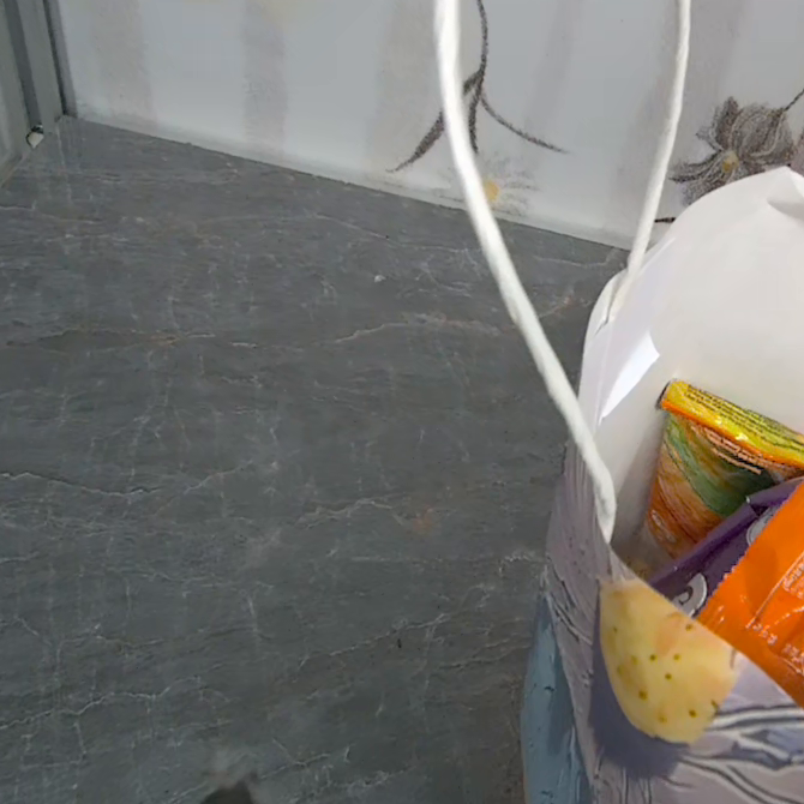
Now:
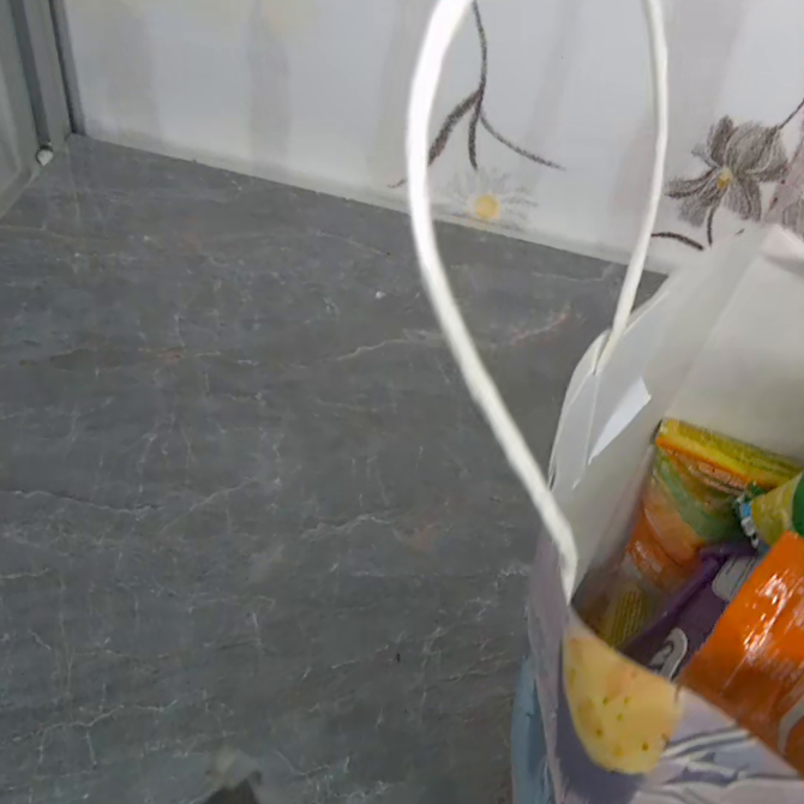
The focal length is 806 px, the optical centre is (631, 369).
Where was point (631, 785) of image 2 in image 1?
[674, 755]
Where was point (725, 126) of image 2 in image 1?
[730, 108]
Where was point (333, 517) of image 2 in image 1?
[331, 501]
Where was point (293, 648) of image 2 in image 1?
[290, 634]
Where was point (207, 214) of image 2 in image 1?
[201, 196]
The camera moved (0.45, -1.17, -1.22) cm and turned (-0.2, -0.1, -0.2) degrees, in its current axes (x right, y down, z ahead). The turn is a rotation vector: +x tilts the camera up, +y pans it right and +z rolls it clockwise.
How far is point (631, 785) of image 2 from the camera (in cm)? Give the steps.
Match in image 1: (674, 755)
Lens distortion: small, but non-square pixels can throw off triangulation
Estimated depth ~ 14.3 cm
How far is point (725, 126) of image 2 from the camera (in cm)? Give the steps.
Match in image 1: (730, 108)
Lens distortion: small, but non-square pixels can throw off triangulation
Estimated depth ~ 64.2 cm
